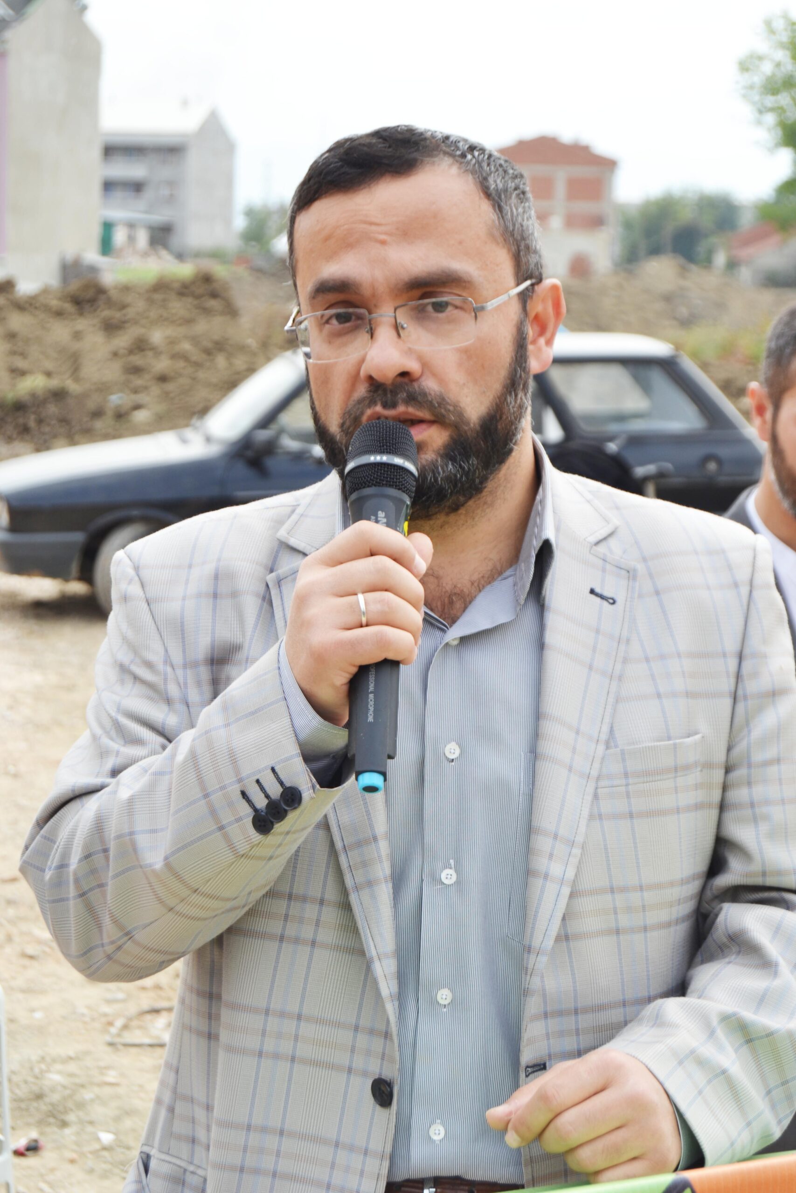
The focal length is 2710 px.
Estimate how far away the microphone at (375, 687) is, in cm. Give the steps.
Edges: (389, 419), (360, 789)
True size parallel to the image plane ≈ 23.9 cm
Size in the image = √((389 - 360)² + (789 - 419)²) = 371 px
Depth = focal length · true size / size in the image = 2710 · 23.9 / 371 = 174.6 cm
